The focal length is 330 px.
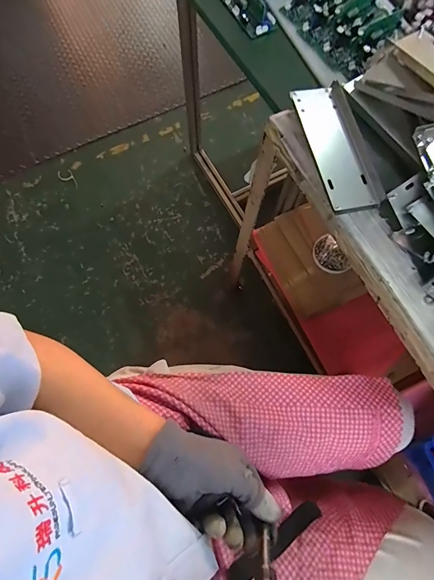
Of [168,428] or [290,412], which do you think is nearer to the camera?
[168,428]

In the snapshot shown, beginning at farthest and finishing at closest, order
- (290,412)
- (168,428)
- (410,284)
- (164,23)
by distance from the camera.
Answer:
(164,23)
(290,412)
(410,284)
(168,428)

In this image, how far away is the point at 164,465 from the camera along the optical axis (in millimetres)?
312

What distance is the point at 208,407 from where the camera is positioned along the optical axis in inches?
17.74

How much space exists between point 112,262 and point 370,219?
1.00 meters

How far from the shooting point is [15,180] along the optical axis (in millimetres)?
1338

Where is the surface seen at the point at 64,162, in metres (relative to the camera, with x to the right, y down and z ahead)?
(-0.643, -0.536, 1.378)

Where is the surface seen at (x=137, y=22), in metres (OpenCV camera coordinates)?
(-0.403, -1.353, 1.655)

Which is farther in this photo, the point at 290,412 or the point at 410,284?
the point at 290,412

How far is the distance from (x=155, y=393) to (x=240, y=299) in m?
0.77

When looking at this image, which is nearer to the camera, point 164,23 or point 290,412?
point 290,412

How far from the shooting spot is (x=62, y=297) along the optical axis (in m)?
1.21

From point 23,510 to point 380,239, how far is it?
0.45 metres

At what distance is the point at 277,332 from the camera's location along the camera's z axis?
3.644 ft

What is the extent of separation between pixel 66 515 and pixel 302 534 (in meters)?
0.39

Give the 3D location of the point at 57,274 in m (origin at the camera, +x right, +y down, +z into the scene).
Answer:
(-0.598, -0.059, 1.238)

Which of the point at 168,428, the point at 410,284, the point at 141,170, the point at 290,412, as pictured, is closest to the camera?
the point at 168,428

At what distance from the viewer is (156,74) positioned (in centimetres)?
157.1

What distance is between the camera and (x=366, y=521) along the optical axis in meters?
0.47

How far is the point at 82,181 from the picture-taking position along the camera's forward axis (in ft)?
4.52

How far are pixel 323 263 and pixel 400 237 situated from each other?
35.8 centimetres

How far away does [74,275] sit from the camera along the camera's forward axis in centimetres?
123.8

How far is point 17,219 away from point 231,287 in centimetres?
89.2
